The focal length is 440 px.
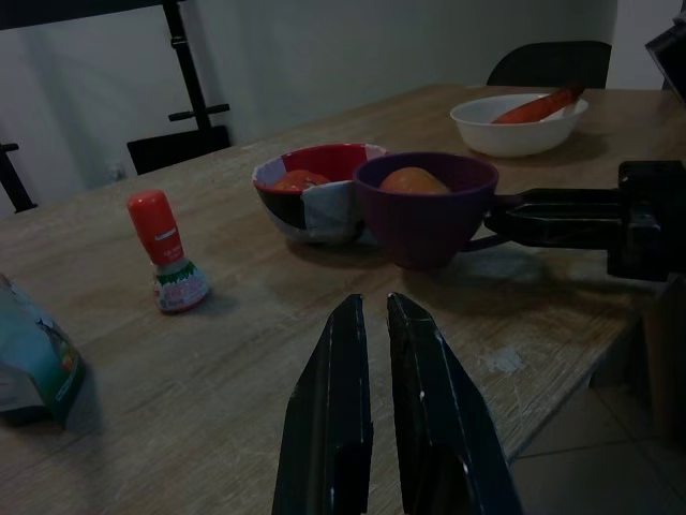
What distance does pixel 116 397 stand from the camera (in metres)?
0.266

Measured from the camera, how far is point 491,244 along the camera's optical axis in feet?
1.037

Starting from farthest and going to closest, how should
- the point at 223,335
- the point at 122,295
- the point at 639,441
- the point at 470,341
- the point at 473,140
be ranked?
the point at 639,441 → the point at 473,140 → the point at 122,295 → the point at 223,335 → the point at 470,341

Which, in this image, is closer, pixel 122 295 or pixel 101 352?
pixel 101 352

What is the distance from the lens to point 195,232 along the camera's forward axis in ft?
1.546

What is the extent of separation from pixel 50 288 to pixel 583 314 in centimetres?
45.0

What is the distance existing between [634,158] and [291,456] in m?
0.541

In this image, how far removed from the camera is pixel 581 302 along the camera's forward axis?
288 mm

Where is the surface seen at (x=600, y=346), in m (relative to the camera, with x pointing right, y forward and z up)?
(0.148, 0.252, -0.056)

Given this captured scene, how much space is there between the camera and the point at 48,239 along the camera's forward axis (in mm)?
514

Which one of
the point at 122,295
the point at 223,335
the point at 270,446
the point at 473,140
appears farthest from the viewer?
the point at 473,140

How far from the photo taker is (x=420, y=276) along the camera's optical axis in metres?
0.339

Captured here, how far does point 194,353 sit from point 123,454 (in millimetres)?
77

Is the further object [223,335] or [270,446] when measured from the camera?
[223,335]

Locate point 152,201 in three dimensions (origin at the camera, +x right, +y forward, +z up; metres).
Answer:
(-0.140, 0.307, 0.036)

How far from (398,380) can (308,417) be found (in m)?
0.024

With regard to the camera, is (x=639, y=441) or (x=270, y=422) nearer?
(x=270, y=422)

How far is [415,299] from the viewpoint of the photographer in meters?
0.313

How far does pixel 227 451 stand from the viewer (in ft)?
0.725

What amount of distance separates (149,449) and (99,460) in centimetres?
2.6

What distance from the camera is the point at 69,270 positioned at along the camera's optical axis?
1.412 feet

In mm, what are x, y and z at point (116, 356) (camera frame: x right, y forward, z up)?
(-163, 301, -74)

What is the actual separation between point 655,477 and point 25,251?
1190mm
